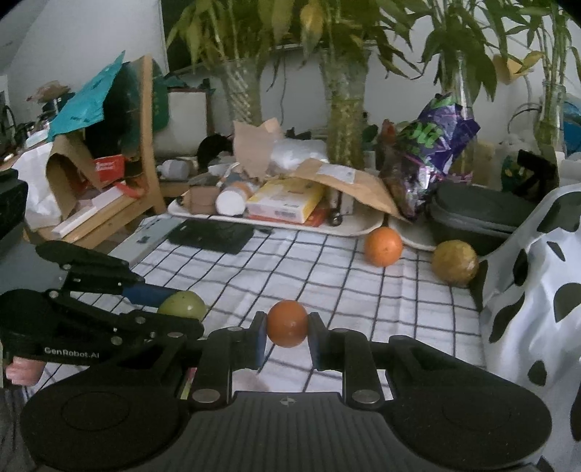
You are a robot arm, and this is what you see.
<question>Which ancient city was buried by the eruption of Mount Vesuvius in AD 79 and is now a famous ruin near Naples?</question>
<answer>The city was Pompeii.</answer>
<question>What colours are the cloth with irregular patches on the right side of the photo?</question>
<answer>White and black</answer>
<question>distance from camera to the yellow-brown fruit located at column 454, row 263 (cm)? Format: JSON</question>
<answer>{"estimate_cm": 28.5}</answer>
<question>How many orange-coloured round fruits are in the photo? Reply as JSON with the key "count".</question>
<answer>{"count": 2}</answer>
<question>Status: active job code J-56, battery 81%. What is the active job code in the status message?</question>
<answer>The active job code is J-56.</answer>
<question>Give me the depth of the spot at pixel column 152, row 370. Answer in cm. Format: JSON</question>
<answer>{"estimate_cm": 6.4}</answer>
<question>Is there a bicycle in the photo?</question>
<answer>No, there is no bicycle in the photo.</answer>
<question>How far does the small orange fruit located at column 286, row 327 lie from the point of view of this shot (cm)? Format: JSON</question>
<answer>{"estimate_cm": 13.0}</answer>
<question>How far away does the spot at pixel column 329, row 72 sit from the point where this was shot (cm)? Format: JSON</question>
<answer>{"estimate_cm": 40.6}</answer>
